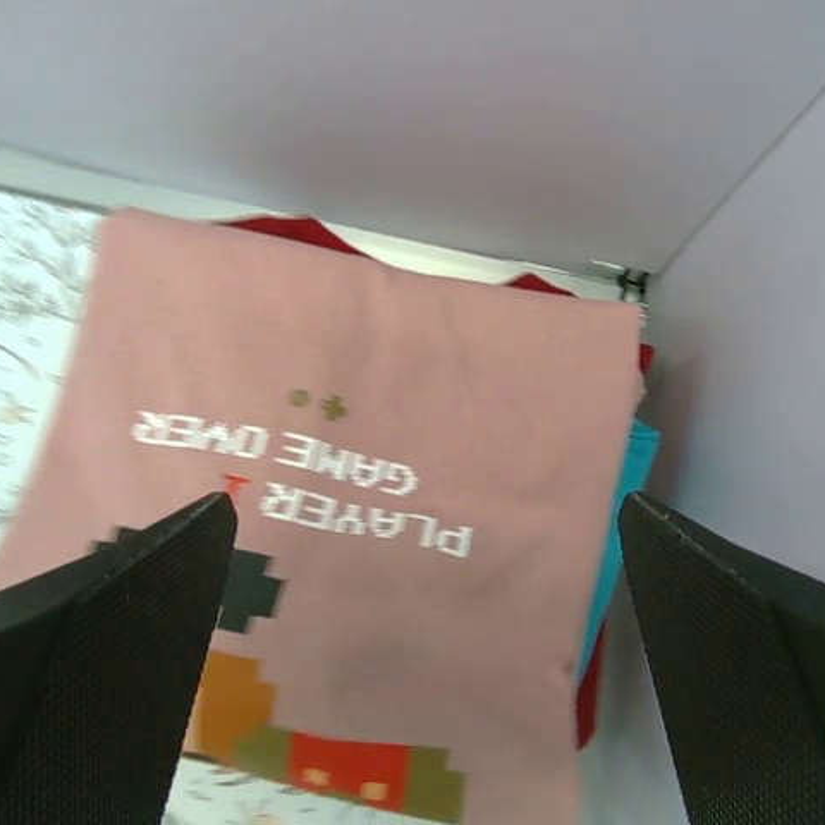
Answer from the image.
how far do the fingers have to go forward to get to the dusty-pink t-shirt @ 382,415 0.097 metres.
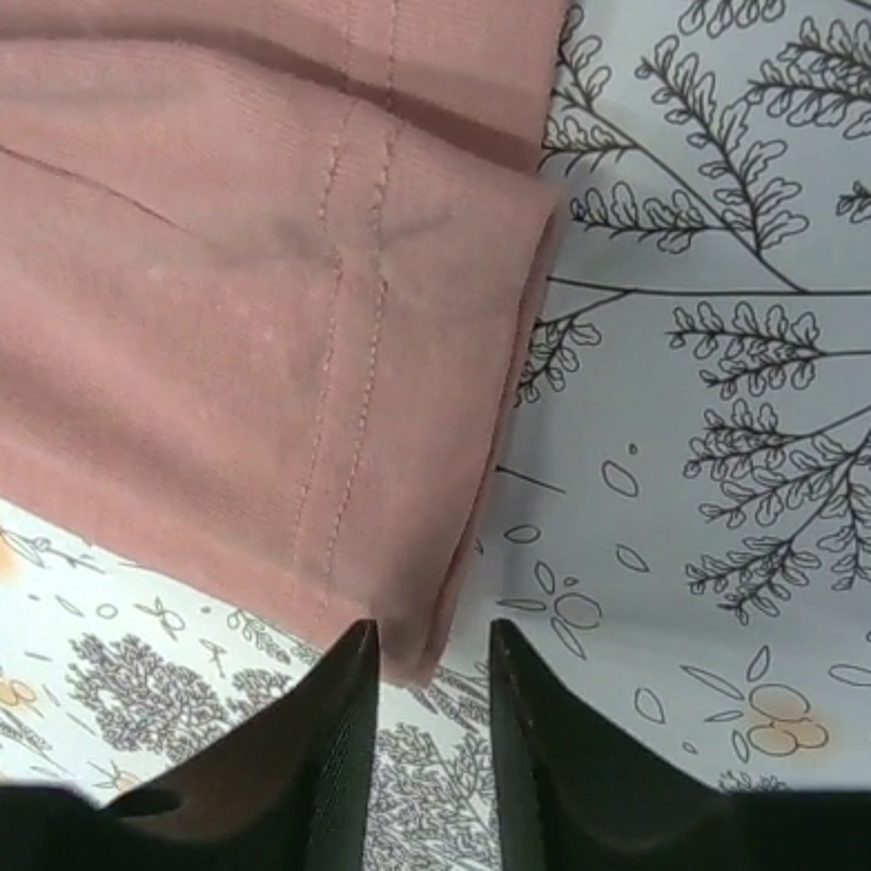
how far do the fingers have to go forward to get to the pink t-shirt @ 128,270 0.040 metres.
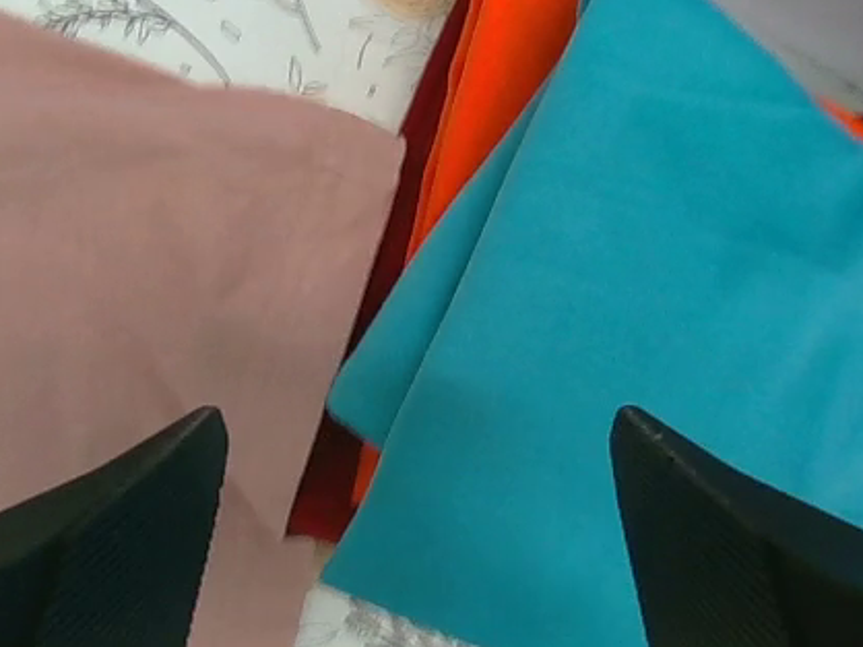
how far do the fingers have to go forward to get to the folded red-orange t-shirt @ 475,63 0.135 metres.
